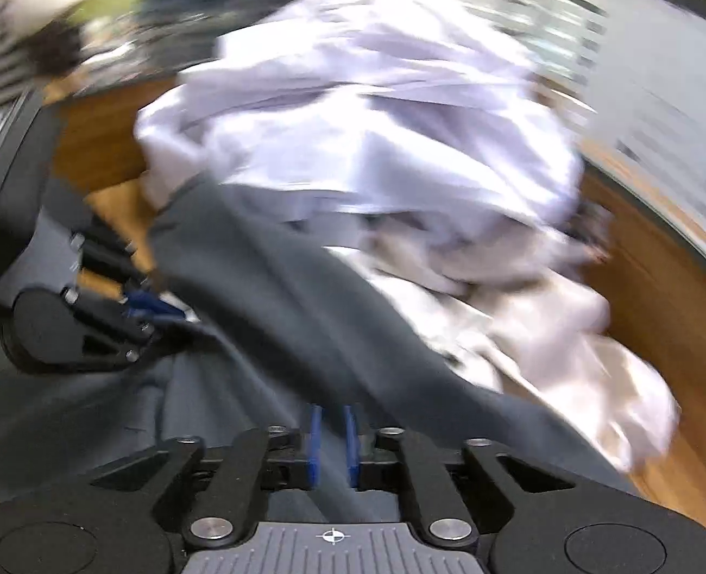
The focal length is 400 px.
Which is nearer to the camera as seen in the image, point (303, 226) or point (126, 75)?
point (303, 226)

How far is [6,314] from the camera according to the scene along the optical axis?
135 millimetres

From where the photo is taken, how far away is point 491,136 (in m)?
0.290

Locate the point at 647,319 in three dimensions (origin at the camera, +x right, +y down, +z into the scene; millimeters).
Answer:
(293, 28, 320)

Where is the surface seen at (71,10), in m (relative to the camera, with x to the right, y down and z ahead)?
(-0.300, -0.311, 0.279)

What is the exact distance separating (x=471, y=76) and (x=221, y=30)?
320mm

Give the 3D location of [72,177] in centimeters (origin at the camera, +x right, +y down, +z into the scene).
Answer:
(-34.5, -14.2, 39.9)

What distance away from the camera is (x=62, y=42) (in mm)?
298

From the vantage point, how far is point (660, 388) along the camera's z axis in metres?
0.258

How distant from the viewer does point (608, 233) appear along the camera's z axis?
1.098 feet

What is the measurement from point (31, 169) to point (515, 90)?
13.16 inches

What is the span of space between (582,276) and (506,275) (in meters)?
0.139

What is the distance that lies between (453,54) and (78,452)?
415mm

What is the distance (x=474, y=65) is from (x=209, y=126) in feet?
0.747

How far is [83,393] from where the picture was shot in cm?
23.5

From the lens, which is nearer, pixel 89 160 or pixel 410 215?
pixel 410 215

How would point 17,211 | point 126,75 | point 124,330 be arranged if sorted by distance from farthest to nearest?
1. point 126,75
2. point 124,330
3. point 17,211

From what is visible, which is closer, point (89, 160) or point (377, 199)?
point (377, 199)

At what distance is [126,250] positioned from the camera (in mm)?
229

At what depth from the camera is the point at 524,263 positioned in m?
0.296

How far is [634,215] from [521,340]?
17.7cm

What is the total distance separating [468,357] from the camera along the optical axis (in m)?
0.278

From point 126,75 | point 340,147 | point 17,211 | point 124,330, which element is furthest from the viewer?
point 126,75
